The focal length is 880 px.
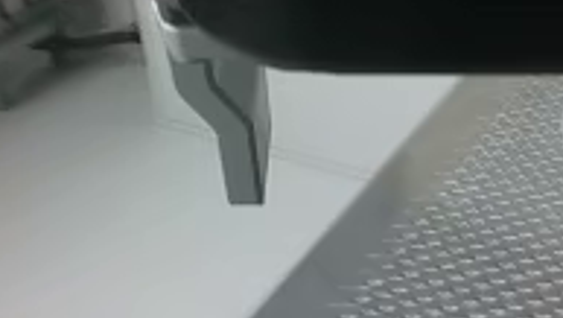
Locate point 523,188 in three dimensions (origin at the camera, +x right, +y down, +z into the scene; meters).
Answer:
(0.201, 0.024, 0.724)

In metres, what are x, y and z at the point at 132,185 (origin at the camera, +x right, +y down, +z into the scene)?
(-0.330, 0.058, 2.012)

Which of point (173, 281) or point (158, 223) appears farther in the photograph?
point (158, 223)

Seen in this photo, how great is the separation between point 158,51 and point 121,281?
0.56 m

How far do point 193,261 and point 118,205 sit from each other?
0.890ft

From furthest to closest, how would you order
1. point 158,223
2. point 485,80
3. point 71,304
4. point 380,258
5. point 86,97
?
point 86,97, point 158,223, point 71,304, point 485,80, point 380,258

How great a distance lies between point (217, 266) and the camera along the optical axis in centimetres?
175.4

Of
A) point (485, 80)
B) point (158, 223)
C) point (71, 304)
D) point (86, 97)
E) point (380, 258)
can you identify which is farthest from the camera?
point (86, 97)

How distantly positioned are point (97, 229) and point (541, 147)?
50.54 inches

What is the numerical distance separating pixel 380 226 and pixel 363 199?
3.6 centimetres

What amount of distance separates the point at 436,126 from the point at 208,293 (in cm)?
97.4

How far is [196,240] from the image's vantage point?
5.998ft

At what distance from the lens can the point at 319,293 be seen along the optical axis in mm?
639

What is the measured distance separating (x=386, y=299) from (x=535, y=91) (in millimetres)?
327

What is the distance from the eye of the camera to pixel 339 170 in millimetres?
1891

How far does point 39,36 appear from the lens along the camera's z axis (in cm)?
231.6

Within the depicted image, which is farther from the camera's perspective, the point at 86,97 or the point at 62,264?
the point at 86,97

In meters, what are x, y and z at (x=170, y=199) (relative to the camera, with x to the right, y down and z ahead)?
(-0.239, 0.088, 1.951)

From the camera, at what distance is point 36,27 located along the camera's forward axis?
230.0cm

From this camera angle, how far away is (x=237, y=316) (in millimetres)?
1639

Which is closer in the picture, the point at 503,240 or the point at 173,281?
the point at 503,240

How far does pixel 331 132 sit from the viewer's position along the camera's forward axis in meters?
1.84

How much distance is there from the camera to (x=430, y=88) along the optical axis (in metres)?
1.67
